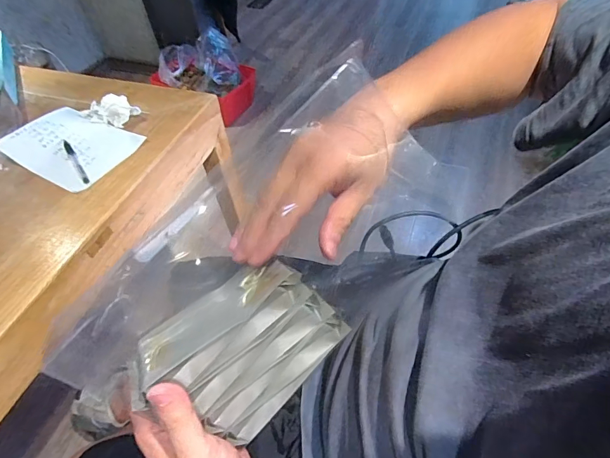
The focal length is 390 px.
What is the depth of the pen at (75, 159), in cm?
63.8
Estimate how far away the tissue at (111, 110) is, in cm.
71.3
